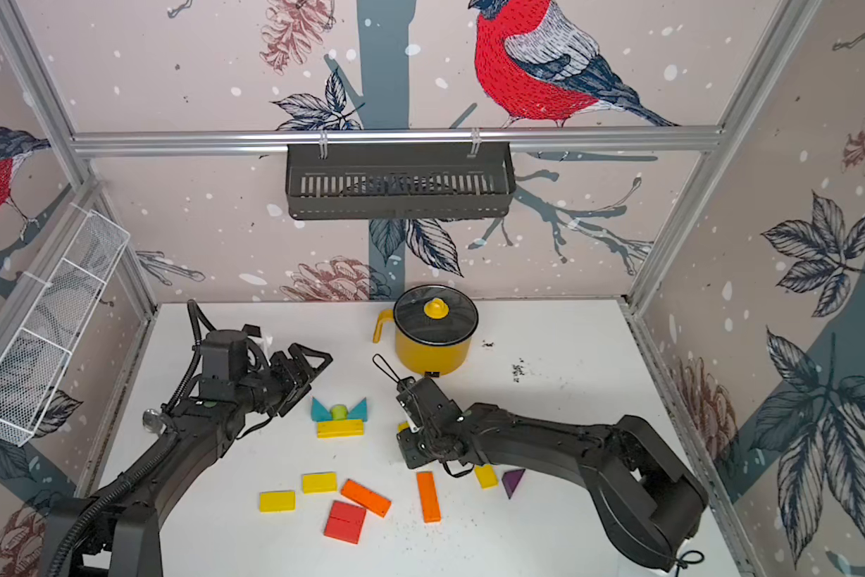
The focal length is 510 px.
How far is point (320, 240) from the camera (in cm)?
114.9
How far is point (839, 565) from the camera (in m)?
0.72
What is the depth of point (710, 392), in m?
1.00
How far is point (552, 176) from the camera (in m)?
1.04
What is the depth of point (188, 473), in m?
0.57
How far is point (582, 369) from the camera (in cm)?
111.7
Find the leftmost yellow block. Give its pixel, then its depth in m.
(270, 501), 0.913 m
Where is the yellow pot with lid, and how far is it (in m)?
(434, 326), 1.063 m
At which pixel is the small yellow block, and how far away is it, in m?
(326, 485), 0.924 m
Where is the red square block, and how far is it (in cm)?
(345, 521), 90.7 cm
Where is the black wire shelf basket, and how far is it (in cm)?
(364, 180), 107.5 cm
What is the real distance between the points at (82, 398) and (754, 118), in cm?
135.0
